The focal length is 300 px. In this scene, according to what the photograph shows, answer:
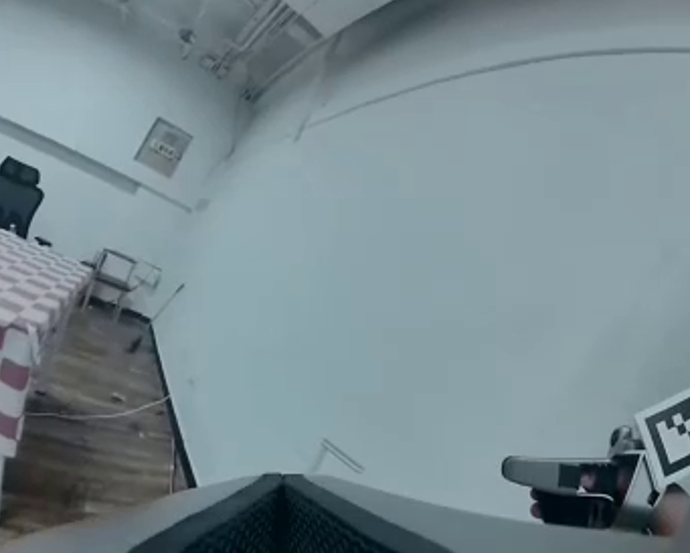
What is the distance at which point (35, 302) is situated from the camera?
21.49 inches

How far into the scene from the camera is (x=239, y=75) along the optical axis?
3048 mm

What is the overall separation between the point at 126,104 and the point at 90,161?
2.324 feet

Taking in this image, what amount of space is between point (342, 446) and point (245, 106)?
3.791m

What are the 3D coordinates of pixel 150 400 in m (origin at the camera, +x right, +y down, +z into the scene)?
(-1.267, 0.802, 1.639)

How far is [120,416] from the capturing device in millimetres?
1288

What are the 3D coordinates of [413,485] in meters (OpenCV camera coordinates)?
(0.173, 0.454, 0.596)

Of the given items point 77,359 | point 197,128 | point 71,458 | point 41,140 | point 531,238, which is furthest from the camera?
point 197,128

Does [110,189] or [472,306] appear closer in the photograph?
[472,306]

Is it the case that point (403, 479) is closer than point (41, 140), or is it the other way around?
point (403, 479)

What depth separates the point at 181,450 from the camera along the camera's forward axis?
130.2cm

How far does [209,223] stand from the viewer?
8.682 ft

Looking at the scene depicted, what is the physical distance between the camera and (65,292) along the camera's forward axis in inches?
28.91

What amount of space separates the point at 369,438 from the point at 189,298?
6.477 feet

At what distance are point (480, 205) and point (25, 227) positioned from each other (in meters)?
2.837

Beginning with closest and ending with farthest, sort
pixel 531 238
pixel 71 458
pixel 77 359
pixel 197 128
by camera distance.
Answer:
pixel 531 238
pixel 71 458
pixel 77 359
pixel 197 128

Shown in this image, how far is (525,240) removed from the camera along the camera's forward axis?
0.713 meters

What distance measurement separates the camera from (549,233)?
2.224ft

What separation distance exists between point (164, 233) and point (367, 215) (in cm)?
279.3

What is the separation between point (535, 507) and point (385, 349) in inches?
23.67

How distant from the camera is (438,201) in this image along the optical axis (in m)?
0.964

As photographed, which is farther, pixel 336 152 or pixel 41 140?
pixel 41 140

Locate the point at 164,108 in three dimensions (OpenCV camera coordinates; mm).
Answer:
(-1820, -1895, 2788)
